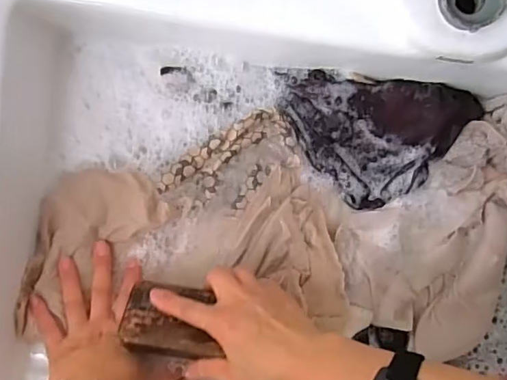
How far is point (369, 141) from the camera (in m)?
0.488
